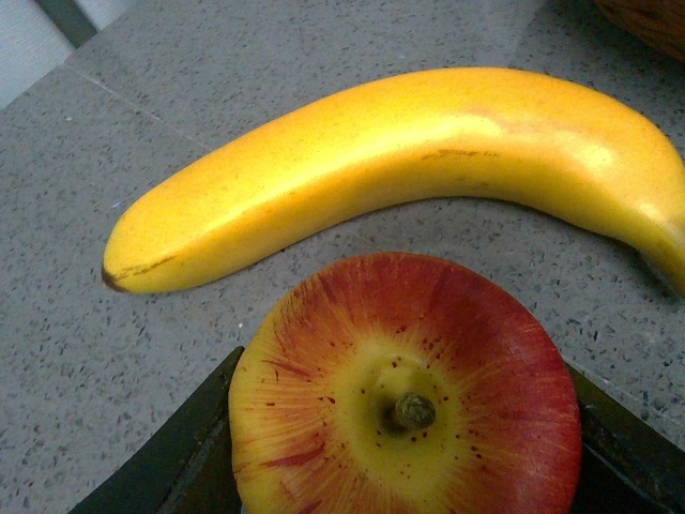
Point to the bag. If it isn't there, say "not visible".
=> not visible
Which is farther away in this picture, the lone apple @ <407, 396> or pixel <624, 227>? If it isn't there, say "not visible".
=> pixel <624, 227>
